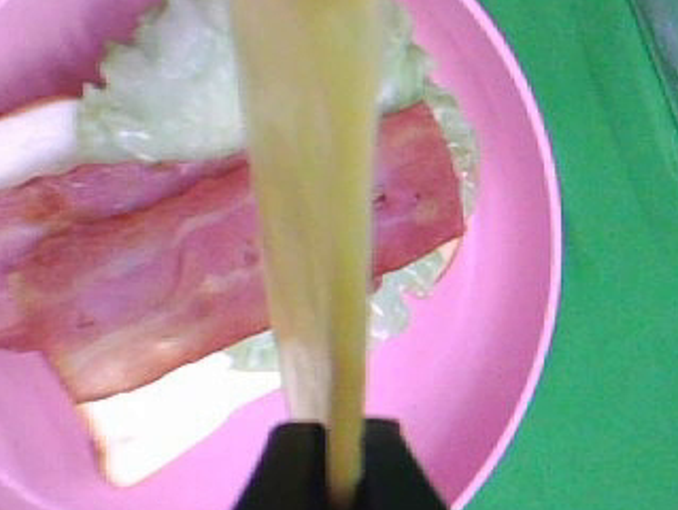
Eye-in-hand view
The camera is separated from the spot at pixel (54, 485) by 295 mm.
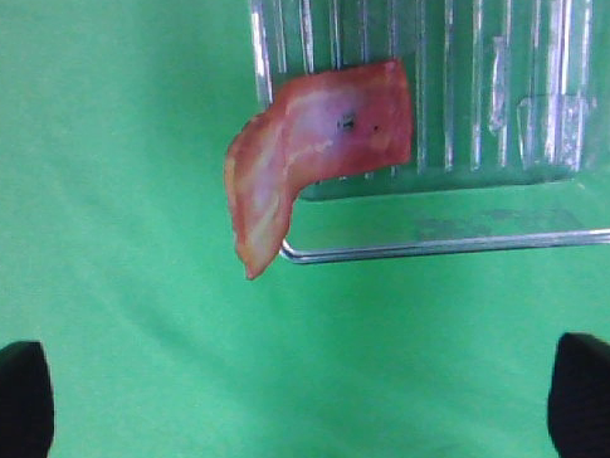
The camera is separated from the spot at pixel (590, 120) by 253 mm.
